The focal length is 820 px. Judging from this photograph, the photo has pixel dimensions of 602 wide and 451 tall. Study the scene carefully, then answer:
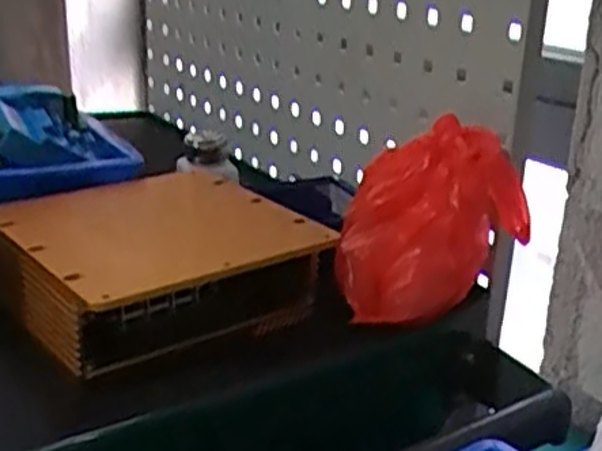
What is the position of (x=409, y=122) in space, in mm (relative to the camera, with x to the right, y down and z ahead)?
(87, -82, 658)

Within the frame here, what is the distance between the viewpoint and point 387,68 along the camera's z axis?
67.9 centimetres

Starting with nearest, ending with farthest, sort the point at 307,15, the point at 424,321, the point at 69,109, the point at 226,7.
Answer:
1. the point at 424,321
2. the point at 69,109
3. the point at 307,15
4. the point at 226,7

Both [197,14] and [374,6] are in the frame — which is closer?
[374,6]

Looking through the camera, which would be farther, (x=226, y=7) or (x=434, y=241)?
(x=226, y=7)

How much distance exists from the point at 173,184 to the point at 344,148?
0.575 ft

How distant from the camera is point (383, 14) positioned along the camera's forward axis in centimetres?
65.6

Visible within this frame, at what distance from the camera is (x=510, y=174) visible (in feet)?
1.750

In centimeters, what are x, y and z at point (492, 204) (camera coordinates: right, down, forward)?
(13.1, -1.4, 56.0)

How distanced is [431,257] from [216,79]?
399mm

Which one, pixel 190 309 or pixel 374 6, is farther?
pixel 374 6

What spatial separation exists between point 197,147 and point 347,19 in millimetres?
170

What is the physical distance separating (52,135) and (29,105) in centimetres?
3.4

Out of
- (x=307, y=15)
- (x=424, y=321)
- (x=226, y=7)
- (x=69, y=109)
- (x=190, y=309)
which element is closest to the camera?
(x=190, y=309)

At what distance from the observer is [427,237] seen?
1.803 feet

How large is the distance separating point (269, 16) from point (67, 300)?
0.407 metres

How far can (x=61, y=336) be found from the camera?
18.30 inches

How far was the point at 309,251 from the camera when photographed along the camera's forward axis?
0.552 metres

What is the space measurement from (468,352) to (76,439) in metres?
0.293

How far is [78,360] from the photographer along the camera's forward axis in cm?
47.6

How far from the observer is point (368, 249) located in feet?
1.802

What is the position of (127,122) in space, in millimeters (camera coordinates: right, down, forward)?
(-220, -130, 1044)

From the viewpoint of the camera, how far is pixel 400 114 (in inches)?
26.82
